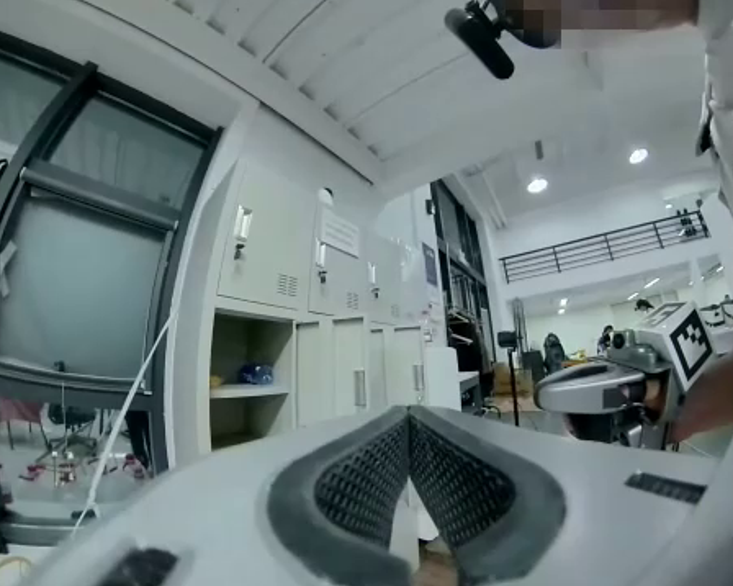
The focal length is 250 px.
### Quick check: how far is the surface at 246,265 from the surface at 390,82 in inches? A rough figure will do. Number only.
60

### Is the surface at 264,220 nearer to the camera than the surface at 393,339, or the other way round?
surface at 264,220

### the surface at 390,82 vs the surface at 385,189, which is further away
surface at 385,189

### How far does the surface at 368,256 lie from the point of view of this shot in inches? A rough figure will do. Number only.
43

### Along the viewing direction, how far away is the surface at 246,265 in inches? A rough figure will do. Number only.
26

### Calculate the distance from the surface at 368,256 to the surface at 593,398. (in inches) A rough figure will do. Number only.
39

